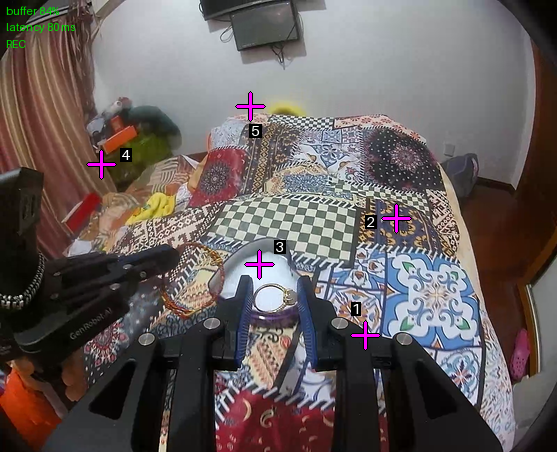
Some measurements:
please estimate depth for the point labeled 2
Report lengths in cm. 29.0 cm.
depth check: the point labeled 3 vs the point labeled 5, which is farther The point labeled 5.
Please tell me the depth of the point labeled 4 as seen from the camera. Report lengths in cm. 135.9 cm.
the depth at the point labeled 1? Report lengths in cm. 6.9 cm.
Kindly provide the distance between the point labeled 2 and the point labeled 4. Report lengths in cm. 203.7 cm.
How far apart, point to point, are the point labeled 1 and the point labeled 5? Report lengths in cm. 155.3 cm.
